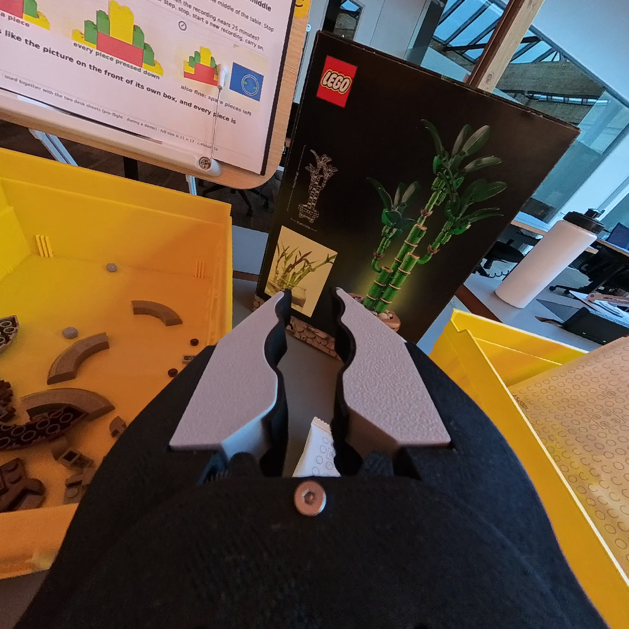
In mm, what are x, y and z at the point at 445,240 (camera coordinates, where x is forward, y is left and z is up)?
(223, -111, 63)

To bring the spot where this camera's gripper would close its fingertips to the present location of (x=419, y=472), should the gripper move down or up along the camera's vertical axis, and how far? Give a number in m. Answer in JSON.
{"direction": "down", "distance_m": 0.048}

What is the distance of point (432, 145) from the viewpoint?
19.6 centimetres

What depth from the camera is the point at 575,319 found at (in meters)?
0.584

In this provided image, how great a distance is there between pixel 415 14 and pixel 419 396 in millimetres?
5024

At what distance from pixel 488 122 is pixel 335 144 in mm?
108

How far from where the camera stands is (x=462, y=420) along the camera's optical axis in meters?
0.068

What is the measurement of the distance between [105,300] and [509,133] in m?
0.376

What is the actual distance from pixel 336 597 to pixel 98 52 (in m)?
0.393

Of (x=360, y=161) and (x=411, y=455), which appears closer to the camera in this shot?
(x=411, y=455)

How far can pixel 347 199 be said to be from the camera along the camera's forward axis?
234 mm

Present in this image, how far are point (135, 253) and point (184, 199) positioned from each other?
0.294 ft

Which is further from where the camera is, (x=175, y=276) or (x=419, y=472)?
(x=175, y=276)

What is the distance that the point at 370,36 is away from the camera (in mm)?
3301

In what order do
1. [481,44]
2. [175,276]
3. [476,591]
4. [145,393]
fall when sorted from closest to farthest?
1. [476,591]
2. [145,393]
3. [175,276]
4. [481,44]

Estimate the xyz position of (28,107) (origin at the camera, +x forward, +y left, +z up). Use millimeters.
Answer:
(226, 245, 177)

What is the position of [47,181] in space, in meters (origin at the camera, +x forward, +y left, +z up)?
(0.254, 0.258, 0.128)

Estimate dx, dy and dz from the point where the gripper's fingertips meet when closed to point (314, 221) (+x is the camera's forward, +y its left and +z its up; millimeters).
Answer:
(100, -1, 76)

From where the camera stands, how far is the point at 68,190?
262mm

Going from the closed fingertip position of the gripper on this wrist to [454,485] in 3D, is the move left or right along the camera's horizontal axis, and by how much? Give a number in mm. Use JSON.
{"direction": "right", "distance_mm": 31}

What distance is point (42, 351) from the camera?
0.702ft

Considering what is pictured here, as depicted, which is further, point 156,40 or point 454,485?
point 156,40

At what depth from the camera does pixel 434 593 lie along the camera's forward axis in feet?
0.130

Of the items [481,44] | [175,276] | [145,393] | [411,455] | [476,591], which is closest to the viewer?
[476,591]

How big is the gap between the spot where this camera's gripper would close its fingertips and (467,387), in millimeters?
191

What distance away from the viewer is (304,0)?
0.859 feet
